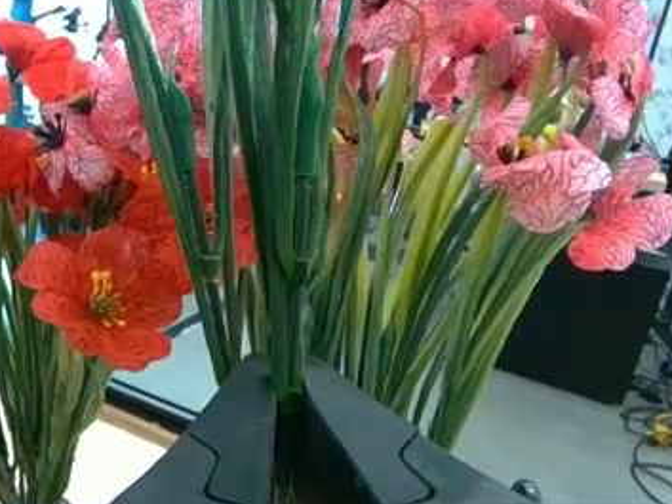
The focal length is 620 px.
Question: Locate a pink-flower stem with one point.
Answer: (284,231)

